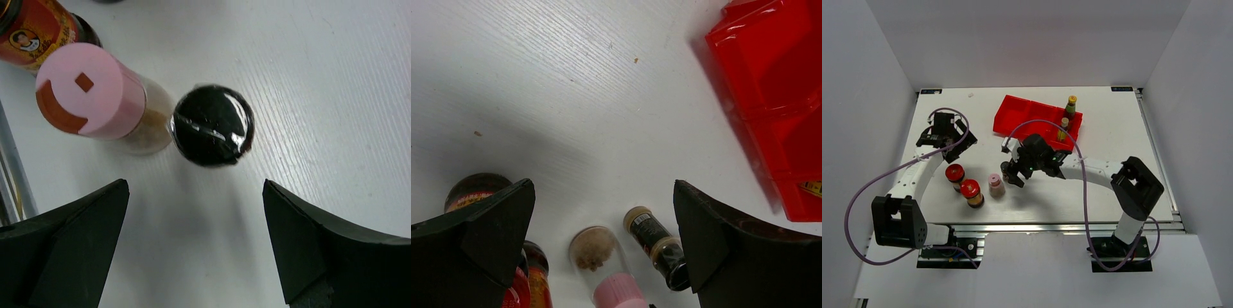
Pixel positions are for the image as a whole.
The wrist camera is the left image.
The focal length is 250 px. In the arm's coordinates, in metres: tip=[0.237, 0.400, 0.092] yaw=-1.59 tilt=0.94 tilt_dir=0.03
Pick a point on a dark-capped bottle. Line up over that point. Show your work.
Dark-capped bottle: pixel (214, 126)
Spot straight below the gripper: (204, 180)
Error right in the image ≈ 0.012 m
Error up in the image ≈ 0.030 m
Image right, in the arm's axes = (cos(yaw), sin(yaw)) = (cos(-1.59), sin(-1.59)) = (-0.019, -1.000)
Image up, in the arm's axes = (-sin(yaw), cos(yaw)) = (1.000, -0.019)
Move = error right · image right + error up · image up = 0.012 · (-0.019, -1.000) + 0.030 · (1.000, -0.019) = (0.030, -0.013) m
Goal = tip + move = (0.237, 0.400) + (0.030, -0.013) = (0.267, 0.387) m
Length of the move = √(0.030² + (-0.013)²) = 0.033 m
Lined up before the move (within 0.02 m)? 0.033 ≥ 0.02, so no
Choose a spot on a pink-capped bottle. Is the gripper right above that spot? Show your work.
Pink-capped bottle: pixel (83, 89)
Spot straight below the gripper: (204, 180)
Error right in the image ≈ -0.052 m
Error up in the image ≈ 0.049 m
Image right, in the arm's axes = (cos(yaw), sin(yaw)) = (cos(-1.59), sin(-1.59)) = (-0.019, -1.000)
Image up, in the arm's axes = (-sin(yaw), cos(yaw)) = (1.000, -0.019)
Move = error right · image right + error up · image up = -0.052 · (-0.019, -1.000) + 0.049 · (1.000, -0.019) = (0.050, 0.051) m
Goal = tip + move = (0.237, 0.400) + (0.050, 0.051) = (0.287, 0.451) m
Length of the move = √(0.050² + 0.051²) = 0.071 m
Lined up (within 0.02 m)? 0.071 ≥ 0.02, so no
